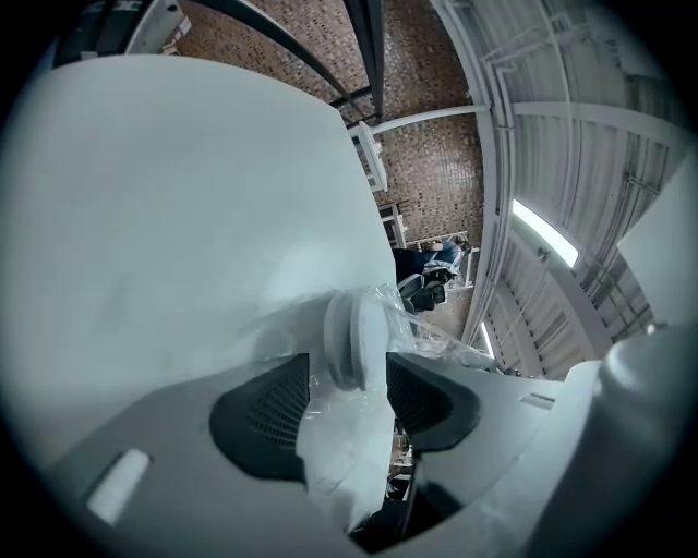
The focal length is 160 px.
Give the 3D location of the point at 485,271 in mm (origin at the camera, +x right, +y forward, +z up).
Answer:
(3326, 3267, 91)

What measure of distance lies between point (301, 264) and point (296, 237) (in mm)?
28

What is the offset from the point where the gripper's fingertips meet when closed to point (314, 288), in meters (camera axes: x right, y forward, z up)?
(-0.043, 0.065, 0.040)

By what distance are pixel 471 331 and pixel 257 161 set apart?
6.798 meters

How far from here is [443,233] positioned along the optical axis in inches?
116.01

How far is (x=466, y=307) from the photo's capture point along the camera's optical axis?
4.375 m

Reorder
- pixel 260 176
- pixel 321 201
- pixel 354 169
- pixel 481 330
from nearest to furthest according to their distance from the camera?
1. pixel 260 176
2. pixel 321 201
3. pixel 354 169
4. pixel 481 330

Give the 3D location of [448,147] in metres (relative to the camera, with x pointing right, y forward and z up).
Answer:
(1.561, 1.908, 1.978)

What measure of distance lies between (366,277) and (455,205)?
3.156 meters

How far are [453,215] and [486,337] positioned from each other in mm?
3145

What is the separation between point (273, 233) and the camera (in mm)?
130

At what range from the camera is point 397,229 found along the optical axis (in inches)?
98.04

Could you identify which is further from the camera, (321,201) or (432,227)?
(432,227)

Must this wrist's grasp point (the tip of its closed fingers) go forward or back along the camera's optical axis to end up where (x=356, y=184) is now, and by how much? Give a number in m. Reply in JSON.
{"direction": "forward", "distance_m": 0.264}

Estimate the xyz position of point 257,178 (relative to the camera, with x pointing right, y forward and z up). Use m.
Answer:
(-0.075, 0.116, 0.082)

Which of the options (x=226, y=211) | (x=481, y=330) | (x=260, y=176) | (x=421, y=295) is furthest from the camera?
(x=481, y=330)

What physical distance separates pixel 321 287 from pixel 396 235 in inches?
105.40

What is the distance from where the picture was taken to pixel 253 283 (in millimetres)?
108

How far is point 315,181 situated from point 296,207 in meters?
0.071

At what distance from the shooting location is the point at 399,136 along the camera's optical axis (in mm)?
1968

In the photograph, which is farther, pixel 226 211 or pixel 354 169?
pixel 354 169

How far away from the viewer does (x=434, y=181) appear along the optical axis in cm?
233.1

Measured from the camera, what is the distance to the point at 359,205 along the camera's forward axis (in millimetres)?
365

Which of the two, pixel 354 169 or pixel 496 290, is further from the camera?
pixel 496 290

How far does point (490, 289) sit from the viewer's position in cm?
314.4

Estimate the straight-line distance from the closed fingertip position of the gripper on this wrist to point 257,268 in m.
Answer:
0.094

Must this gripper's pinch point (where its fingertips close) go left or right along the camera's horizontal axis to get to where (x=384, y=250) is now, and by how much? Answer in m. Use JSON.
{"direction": "right", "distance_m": 0.120}
